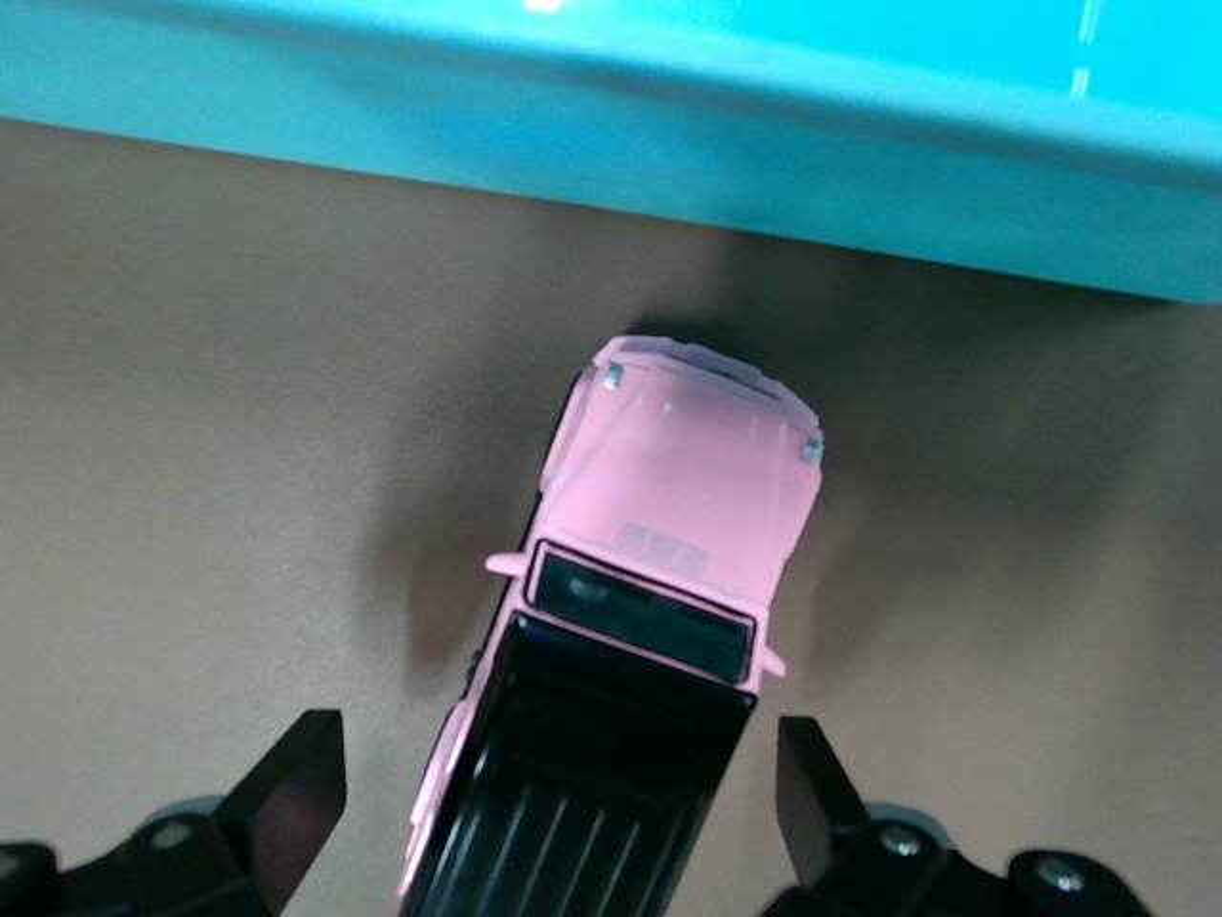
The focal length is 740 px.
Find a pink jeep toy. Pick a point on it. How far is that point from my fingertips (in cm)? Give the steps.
Where the fingertips would meet: at (566, 730), depth: about 16.4 cm
Pink jeep toy: at (587, 740), depth: about 12.1 cm
Ahead = object depth - fingertip depth = 12.1 - 16.4 = -4.3 cm
Right of the fingertips: about 0.6 cm
Down from the fingertips: about -1.4 cm
Straight-line distance = sqrt(ahead^2 + right^2 + down^2) = sqrt((-4.3)^2 + 0.6^2 + (-1.4)^2) = 4.6 cm
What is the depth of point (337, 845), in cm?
17.9
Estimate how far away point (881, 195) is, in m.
0.108
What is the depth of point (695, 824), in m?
0.124
